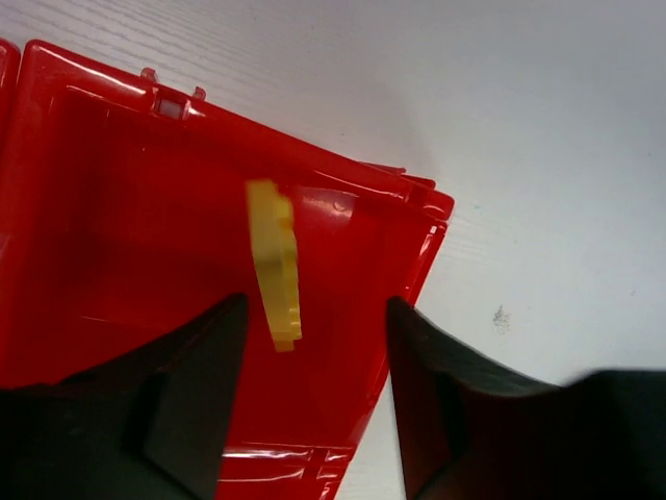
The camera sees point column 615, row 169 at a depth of 28.8cm.
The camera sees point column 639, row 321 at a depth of 35.1cm.
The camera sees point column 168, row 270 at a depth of 19.7cm.
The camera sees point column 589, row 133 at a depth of 27.0cm.
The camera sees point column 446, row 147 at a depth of 23.5cm.
